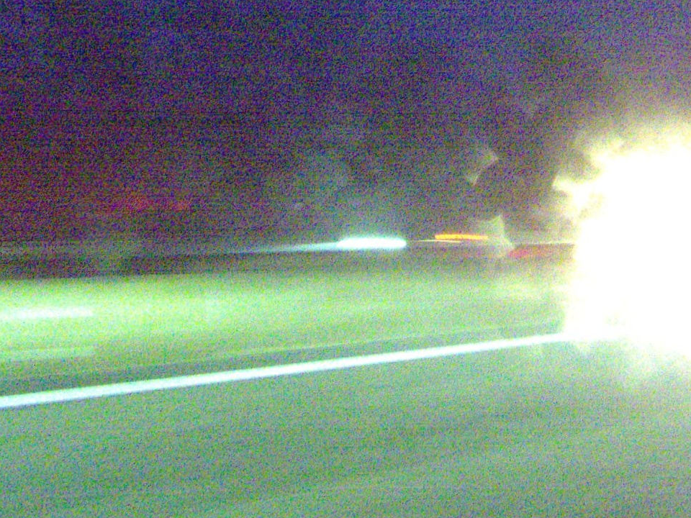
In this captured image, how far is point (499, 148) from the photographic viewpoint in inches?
2742

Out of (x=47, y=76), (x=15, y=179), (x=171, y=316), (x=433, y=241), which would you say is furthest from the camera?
(x=47, y=76)

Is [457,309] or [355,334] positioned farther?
[457,309]

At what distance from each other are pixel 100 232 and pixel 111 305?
91.8 ft

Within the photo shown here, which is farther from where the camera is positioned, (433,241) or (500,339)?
(433,241)

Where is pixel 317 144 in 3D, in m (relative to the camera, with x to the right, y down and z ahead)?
(-2.23, -9.32, 60.26)

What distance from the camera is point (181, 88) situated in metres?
38.2

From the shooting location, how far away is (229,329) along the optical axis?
23.9 ft

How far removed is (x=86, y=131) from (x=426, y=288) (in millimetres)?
34279

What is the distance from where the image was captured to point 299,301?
25.2 ft

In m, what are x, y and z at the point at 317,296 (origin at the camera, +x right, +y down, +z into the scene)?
(-0.28, 0.38, 7.77)

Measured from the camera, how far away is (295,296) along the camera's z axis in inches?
302

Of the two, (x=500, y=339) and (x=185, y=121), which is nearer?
(x=500, y=339)

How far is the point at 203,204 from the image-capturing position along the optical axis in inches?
1535

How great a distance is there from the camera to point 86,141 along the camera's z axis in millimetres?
38989

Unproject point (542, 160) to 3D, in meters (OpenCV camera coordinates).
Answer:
(18.63, -8.89, 64.83)

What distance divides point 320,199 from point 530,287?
167 feet

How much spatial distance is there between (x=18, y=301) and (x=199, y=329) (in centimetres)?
155

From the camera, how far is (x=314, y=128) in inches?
2356

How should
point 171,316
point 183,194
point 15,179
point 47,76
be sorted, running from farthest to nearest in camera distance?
point 47,76 > point 183,194 > point 15,179 > point 171,316

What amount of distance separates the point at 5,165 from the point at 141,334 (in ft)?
109

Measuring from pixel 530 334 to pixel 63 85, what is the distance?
49444 millimetres

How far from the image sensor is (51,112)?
167 ft
